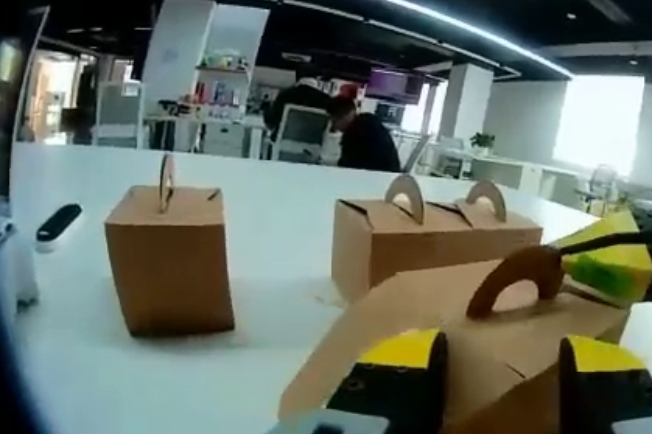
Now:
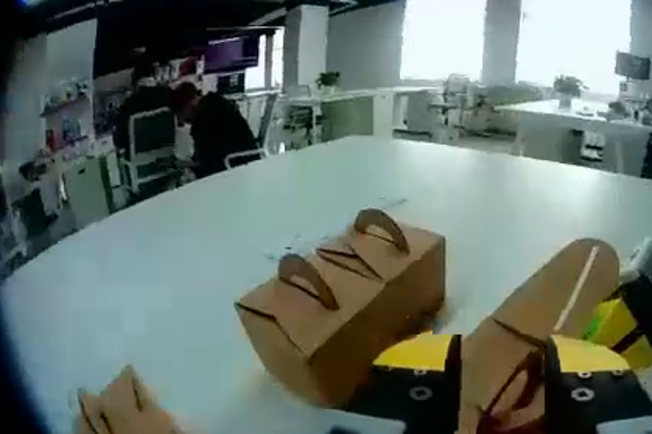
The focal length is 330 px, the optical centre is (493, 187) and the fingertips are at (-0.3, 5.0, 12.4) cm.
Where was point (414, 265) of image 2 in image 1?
[505, 230]
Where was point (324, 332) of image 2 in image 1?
[401, 228]
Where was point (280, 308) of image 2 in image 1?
[374, 210]
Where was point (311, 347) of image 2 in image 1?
[383, 230]
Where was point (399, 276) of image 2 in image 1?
[487, 230]
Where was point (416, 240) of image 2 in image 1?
[515, 219]
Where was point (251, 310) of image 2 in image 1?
[348, 204]
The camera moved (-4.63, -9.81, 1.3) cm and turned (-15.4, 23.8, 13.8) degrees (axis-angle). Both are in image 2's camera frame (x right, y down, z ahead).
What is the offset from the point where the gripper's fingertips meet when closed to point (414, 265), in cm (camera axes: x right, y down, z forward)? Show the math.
In image 1: (505, 230)
Lens distortion: small
With the camera's turn undone = (505, 230) rotated by (15.4, -23.8, -13.8) degrees = (362, 153)
Parallax in y = 153 - 265 = -112 px
Pixels from centre = 153 - 187 = -34 px
Depth = (focal length * move down - pixels from centre * move ahead) / parallax = (330 * (-9.81) - (-34) * 1.3) / (-112) = (-3237.3 - (-44.2)) / (-112) = -3193.1 / (-112) = 28.5 cm
Right of the camera: about -7.2 cm
Down from the camera: about 7.0 cm
Offset = (right, down, depth) - fingertips = (-7.2, 7.0, 28.5) - (-0.3, 5.0, 12.4) = (-6.9, 2.0, 16.1) cm
Between the fingers? no
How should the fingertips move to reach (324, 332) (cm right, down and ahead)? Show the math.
In image 1: (401, 228)
Lens distortion: too large to triangulate
Depth by eye: about 18.5 cm
Right of the camera: about -11.4 cm
Down from the camera: about 9.7 cm
Offset = (right, down, depth) - fingertips = (-11.4, 9.7, 18.5) - (-0.3, 5.0, 12.4) = (-11.1, 4.7, 6.1) cm
Between the fingers? no
